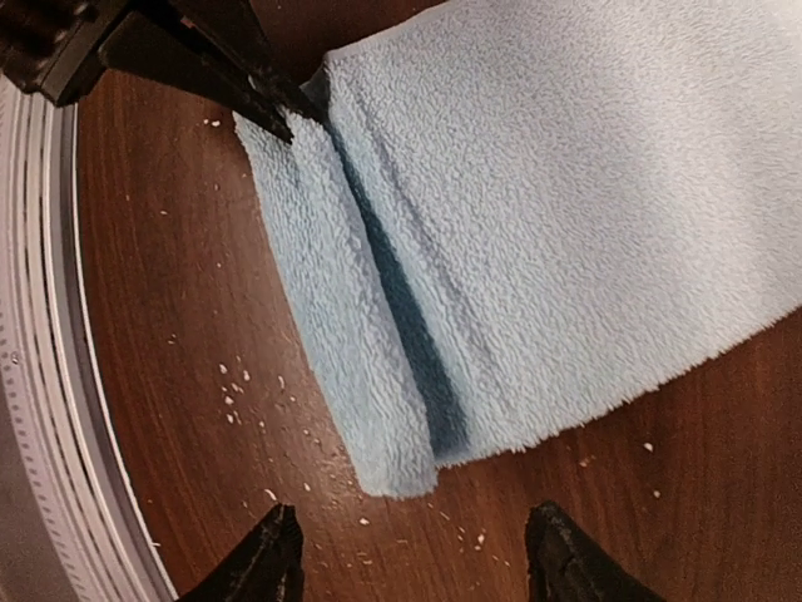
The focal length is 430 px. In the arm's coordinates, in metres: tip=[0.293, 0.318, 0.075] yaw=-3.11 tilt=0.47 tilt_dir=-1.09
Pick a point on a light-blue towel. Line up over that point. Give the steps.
Light-blue towel: at (539, 216)
Where the gripper would land: (443, 459)
Offset right in the picture ≈ 0.034 m
Offset up in the picture ≈ 0.080 m
Picture right, in the arm's axes = (cos(yaw), sin(yaw)) = (cos(-3.11), sin(-3.11)) = (-1.000, -0.032)
Picture up, in the arm's axes = (-sin(yaw), cos(yaw)) = (0.032, -1.000)
Move = offset right * picture right + offset up * picture up = 0.034 * (-1.000, -0.032) + 0.080 * (0.032, -1.000) = (-0.031, -0.081) m
New position = tip + move = (0.293, 0.318) + (-0.031, -0.081) = (0.262, 0.237) m
Length of the move = sqrt((-0.031)^2 + (-0.081)^2) = 0.087 m
Lined up before moving (within 0.02 m)? 0.087 >= 0.02, so no
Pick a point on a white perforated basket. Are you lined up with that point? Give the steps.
White perforated basket: at (52, 389)
Where the gripper would land: (443, 459)
Offset right in the picture ≈ -0.276 m
Offset up in the picture ≈ -0.002 m
Picture right, in the arm's axes = (cos(yaw), sin(yaw)) = (cos(-3.11), sin(-3.11)) = (-1.000, -0.032)
Picture up, in the arm's axes = (-sin(yaw), cos(yaw)) = (0.032, -1.000)
Move = offset right * picture right + offset up * picture up = -0.276 * (-1.000, -0.032) + (-0.002) * (0.032, -1.000) = (0.276, 0.011) m
New position = tip + move = (0.293, 0.318) + (0.276, 0.011) = (0.569, 0.329) m
Length of the move = sqrt(0.276^2 + 0.011^2) = 0.276 m
Lined up (within 0.02 m)? 0.276 >= 0.02, so no
